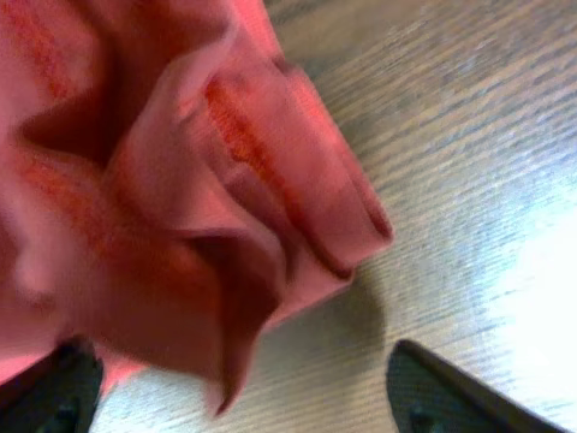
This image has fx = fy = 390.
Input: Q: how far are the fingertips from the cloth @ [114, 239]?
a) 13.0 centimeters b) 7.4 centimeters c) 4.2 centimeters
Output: c) 4.2 centimeters
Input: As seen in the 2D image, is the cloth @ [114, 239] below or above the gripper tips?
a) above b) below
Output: a) above
